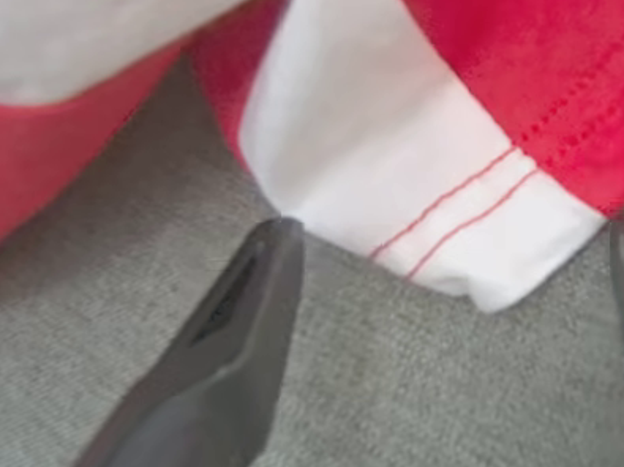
Could you estimate how far the spot at pixel [416, 436] is from the camera, in cm?
=> The spot at pixel [416, 436] sits about 10.3 cm away.
Please report the distance between the lens and the spot at pixel [307, 283]. I need it in cm.
=> Estimated at 11.6 cm.
Quick one: the spot at pixel [13, 253] nearer the lens than the spot at pixel [428, 445]?
=> No.
What's the camera depth reading for the spot at pixel [435, 37], in cm?
=> Looks like 9.1 cm.
Camera distance of the spot at pixel [384, 29], in cm?
=> 8.9 cm, roughly.
Please verify whether the lens is less than 20 cm from the spot at pixel [560, 103].
=> Yes.
